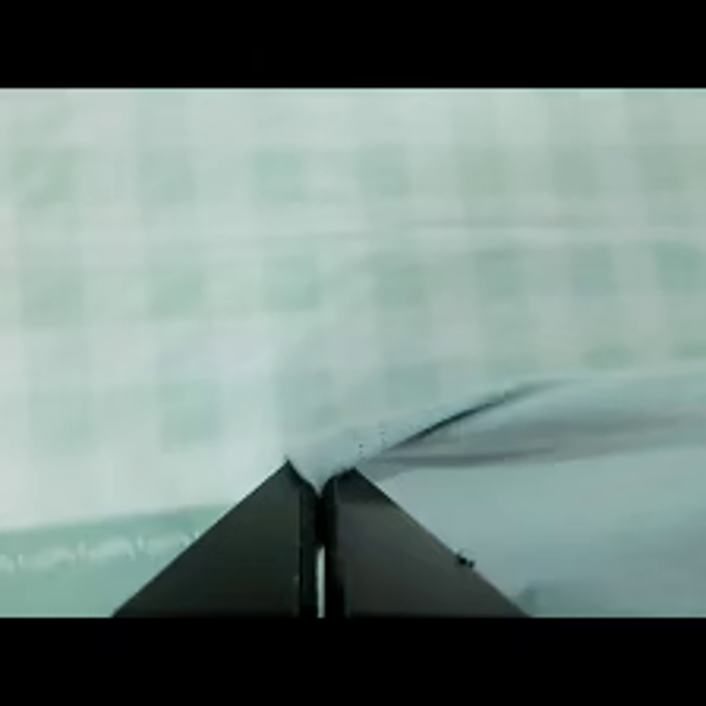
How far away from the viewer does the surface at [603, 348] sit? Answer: 57.1 cm.
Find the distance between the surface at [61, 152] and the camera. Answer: 50.2 cm.
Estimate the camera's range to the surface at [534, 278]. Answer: 56.7 cm.
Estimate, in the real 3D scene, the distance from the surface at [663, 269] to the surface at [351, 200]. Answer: 25.5 cm.
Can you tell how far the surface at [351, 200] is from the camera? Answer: 54.3 cm.
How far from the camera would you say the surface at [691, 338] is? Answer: 59.0 cm.
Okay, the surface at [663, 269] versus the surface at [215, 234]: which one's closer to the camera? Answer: The surface at [215, 234].
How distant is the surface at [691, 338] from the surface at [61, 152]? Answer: 48.3 cm.
